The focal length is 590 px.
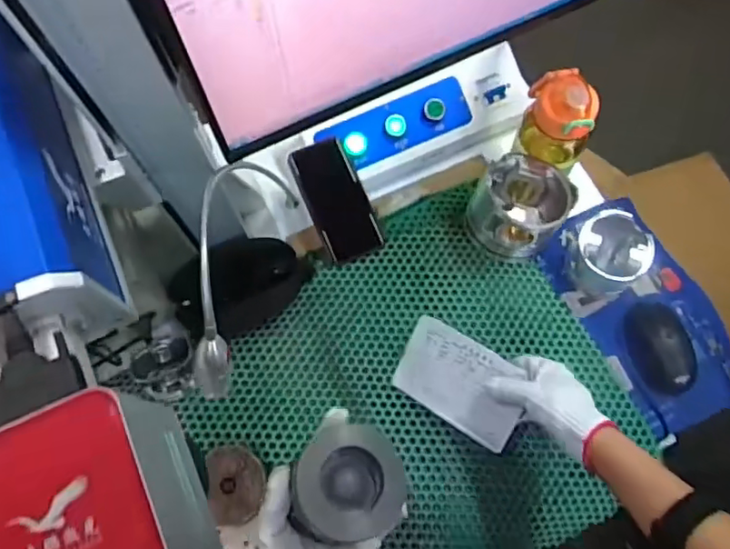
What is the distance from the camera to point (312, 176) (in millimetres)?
797

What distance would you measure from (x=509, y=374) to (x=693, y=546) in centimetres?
22.8

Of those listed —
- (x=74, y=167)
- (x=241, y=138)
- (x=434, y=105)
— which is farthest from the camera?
(x=434, y=105)

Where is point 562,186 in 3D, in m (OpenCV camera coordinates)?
(0.251, -0.111, 0.753)

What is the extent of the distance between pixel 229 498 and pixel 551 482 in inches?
14.62

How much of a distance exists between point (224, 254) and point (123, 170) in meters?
0.240

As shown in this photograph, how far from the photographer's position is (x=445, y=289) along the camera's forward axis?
2.546 ft

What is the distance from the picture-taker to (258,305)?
0.760m

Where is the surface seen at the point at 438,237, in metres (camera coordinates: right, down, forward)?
(0.100, -0.050, 0.799)

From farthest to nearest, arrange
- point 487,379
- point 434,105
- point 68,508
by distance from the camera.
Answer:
1. point 434,105
2. point 487,379
3. point 68,508

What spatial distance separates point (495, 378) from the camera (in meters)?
0.659

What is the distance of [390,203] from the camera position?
85.9 cm

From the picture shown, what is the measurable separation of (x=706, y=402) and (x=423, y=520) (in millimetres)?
395

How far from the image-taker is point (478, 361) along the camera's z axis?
0.672 m

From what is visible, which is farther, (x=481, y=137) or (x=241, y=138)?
(x=481, y=137)

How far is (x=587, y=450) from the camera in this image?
1.839 feet

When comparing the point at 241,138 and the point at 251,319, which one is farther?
the point at 251,319

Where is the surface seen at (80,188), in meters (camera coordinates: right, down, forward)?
(-0.228, -0.069, 0.476)

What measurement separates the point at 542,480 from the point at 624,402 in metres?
0.144

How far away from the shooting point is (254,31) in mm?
452

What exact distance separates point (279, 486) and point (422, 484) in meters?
0.260

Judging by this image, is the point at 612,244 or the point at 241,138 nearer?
the point at 241,138

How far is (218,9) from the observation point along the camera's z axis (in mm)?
412
